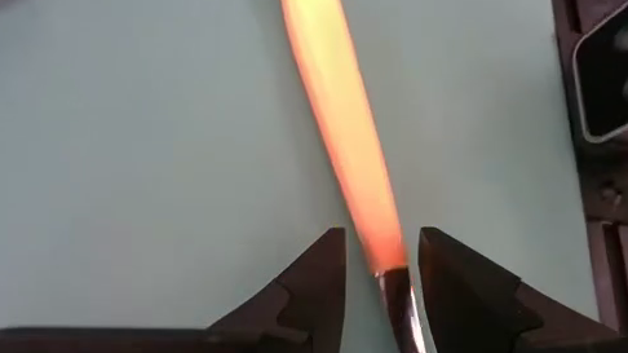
Q1. Of the two, pixel (340, 287) and pixel (177, 158), which one is farther back?
A1. Pixel (177, 158), it's more distant.

Q2. Is pixel (211, 294) further back in the scene than pixel (522, 70)? True or false?
A2. false

Q3. Is it the case that pixel (308, 299) is closer to the camera than pixel (322, 23)? True or false?
A3. true

Q4. Pixel (211, 294) to pixel (178, 120), how far? (Unit: cm)
A4. Just about 5.0 centimeters.

Q5. depth from camera for pixel (178, 120)
(Unit: cm)
A5. Maybe 12.2 centimeters.

Q6. Straight-line distance, pixel (340, 287) to pixel (522, 70)? (Unit: cm)
A6. About 11.6 centimeters.

